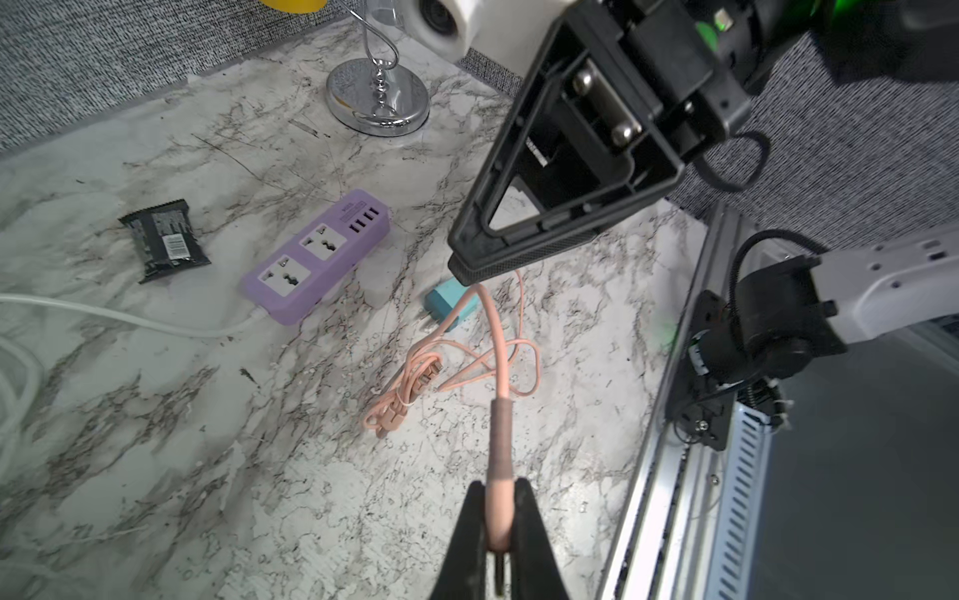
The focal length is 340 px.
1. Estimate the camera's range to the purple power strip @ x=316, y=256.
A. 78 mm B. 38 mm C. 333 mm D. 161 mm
C
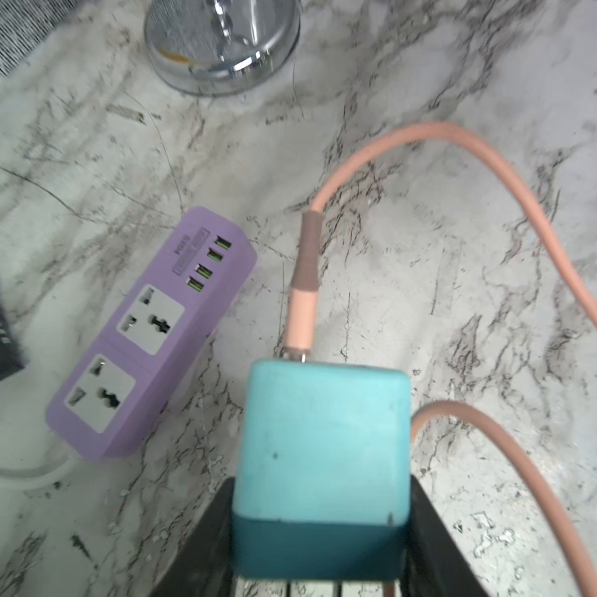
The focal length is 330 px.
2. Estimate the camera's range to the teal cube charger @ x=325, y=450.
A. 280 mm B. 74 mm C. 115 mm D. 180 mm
B
